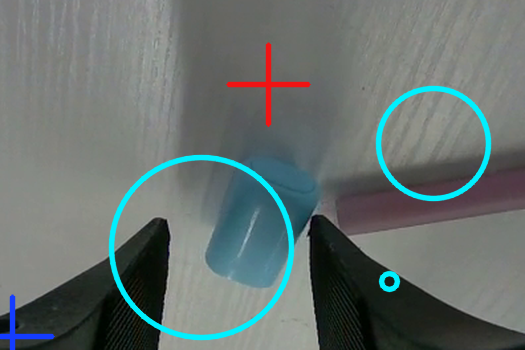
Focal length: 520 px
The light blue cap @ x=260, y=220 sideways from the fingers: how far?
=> Right: 7 mm
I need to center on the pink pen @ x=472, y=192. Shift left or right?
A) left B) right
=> B) right
